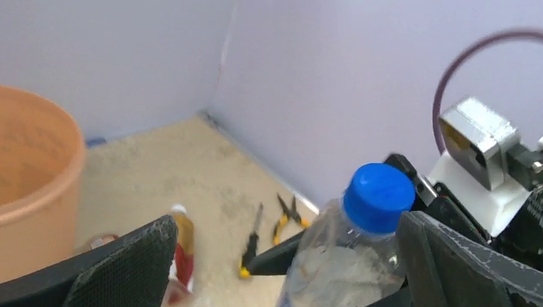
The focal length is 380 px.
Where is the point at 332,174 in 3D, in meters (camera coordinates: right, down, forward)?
(0.147, 0.049, 0.894)

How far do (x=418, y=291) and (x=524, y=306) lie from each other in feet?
0.20

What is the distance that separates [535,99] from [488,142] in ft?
1.69

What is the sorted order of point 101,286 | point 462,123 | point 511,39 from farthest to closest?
point 511,39 → point 462,123 → point 101,286

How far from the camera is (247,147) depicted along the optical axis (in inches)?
41.41

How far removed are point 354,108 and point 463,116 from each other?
0.61 m

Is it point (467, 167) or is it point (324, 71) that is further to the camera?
point (324, 71)

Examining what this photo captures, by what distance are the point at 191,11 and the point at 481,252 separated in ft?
2.81

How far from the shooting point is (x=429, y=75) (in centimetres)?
67.6

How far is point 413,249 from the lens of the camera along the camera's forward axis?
126mm

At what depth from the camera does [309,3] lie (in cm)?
79.7

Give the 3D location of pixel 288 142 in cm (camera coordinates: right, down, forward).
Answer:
(4.5, -2.7, 95.2)

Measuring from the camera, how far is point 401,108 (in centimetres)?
73.2

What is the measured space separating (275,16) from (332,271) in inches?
30.35

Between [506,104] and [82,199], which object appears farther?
[82,199]

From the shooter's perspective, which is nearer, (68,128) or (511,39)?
(68,128)

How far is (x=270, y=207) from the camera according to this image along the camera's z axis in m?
0.85

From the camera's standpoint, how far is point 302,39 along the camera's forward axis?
2.739ft

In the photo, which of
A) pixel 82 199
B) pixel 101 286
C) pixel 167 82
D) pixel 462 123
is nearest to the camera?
pixel 101 286

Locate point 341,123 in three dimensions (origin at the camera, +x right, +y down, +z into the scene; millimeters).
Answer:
(157, -68, 835)

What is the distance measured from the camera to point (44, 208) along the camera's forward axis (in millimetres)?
438

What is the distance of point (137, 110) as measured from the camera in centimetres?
90.7

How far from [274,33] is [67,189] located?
0.58 m
